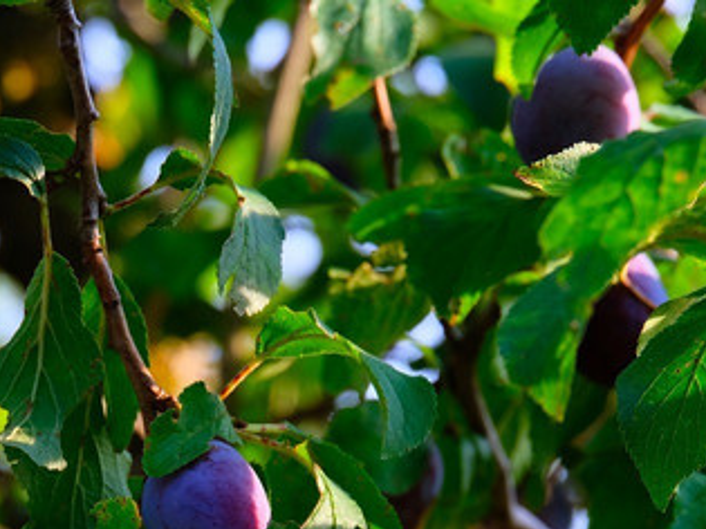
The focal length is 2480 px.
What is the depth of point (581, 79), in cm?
65.3
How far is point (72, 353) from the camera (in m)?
0.566
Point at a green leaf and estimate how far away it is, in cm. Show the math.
Position in the image: (604, 249)
Endpoints: (509, 379), (691, 122)
Apparent size = sqrt((691 - 509)^2 + (379 - 122)^2) = 315 px
Physical size: about 6.0 cm
Distance from the camera = focal length * physical size / apparent size = 2480 * 6.0 / 315 = 47.2 cm
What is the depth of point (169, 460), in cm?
53.4
